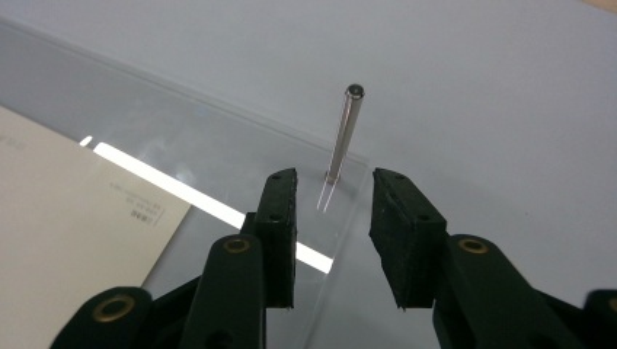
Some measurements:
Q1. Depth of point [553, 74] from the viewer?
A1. About 19.6 cm from the camera.

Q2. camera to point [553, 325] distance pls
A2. I'd estimate 4.9 cm.

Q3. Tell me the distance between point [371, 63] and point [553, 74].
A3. The distance is about 11.5 cm.

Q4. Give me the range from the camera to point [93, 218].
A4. It's about 14.8 cm away.

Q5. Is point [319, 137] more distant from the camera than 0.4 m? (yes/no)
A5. No

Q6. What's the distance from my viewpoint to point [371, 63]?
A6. Maybe 19.2 cm.

